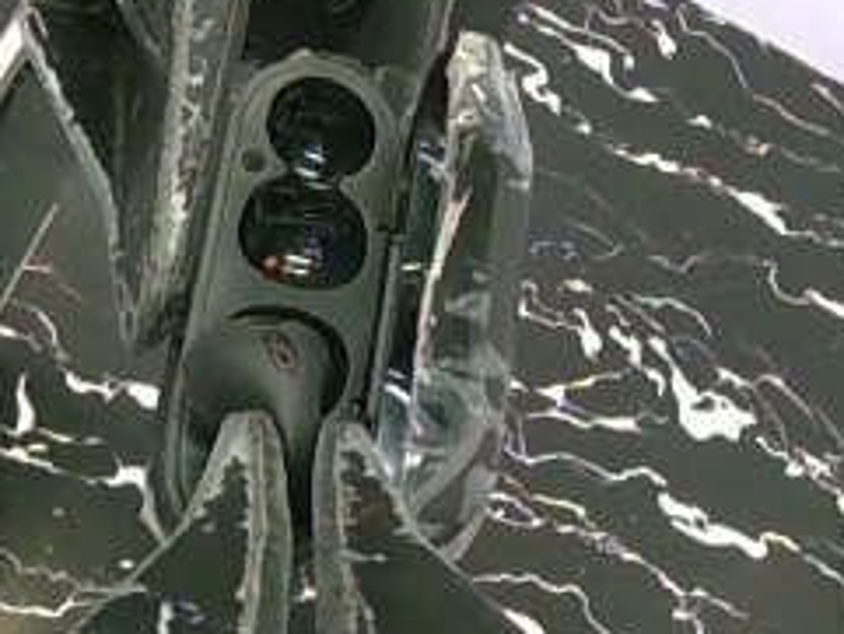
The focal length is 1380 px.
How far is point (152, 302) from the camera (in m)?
0.175
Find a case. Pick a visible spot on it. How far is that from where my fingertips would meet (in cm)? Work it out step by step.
Where the fingertips would meet: pixel (302, 449), depth ≈ 14.9 cm
Case: pixel (299, 229), depth ≈ 17.5 cm
Forward = object depth - fingertip depth = 17.5 - 14.9 = 2.6 cm
Right of the fingertips ≈ -0.1 cm
Down from the fingertips ≈ -2.5 cm
Total distance = √(forward² + right² + down²) = √(2.6² + (-0.1)² + (-2.5)²) = 3.6 cm
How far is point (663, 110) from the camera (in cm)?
68.1
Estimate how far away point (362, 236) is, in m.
0.175
